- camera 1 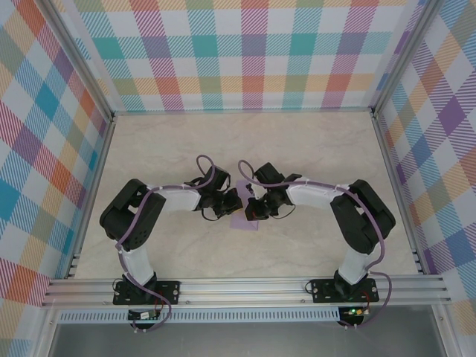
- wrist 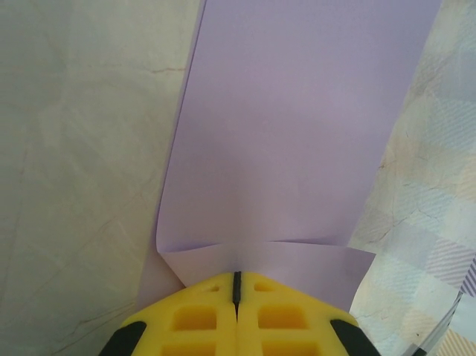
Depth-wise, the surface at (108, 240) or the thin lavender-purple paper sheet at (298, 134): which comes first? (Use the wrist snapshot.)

surface at (108, 240)

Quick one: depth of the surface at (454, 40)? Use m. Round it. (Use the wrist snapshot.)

0.14

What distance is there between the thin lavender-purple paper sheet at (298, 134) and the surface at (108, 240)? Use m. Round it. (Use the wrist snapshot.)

0.06

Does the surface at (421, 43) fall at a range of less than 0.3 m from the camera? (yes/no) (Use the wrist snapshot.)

yes

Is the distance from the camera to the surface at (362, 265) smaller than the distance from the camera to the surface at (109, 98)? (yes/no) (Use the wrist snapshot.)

no

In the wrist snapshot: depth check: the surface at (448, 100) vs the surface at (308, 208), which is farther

surface at (448, 100)

